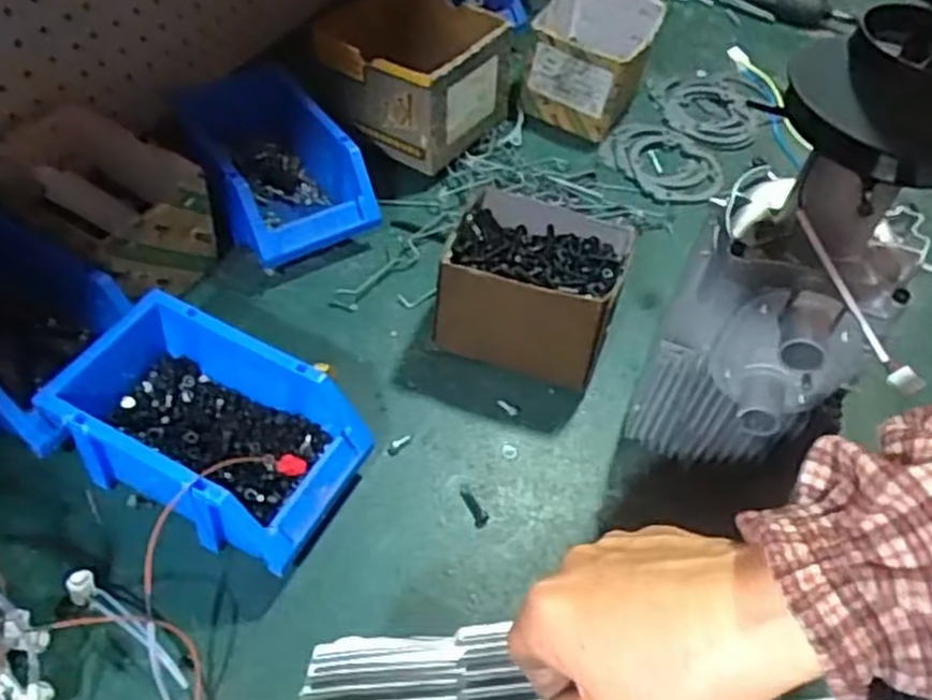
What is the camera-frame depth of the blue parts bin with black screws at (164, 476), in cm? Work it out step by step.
Edge pixels: (79, 356), (335, 503)
Physical size across the view ≈ 19.6 cm
Size in pixels = √((335 - 79)² + (503 - 356)²) = 295 px
Focal length ≈ 820 px
Distance from the camera = focal length × physical size / size in pixels = 820 × 19.6 / 295 = 54.5 cm
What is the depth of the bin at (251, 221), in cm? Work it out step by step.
Edge pixels: (242, 71), (319, 251)
Physical size across the view ≈ 17.4 cm
Size in pixels = √((319 - 242)² + (251 - 71)²) = 196 px
Distance from the camera = focal length × physical size / size in pixels = 820 × 17.4 / 196 = 72.8 cm
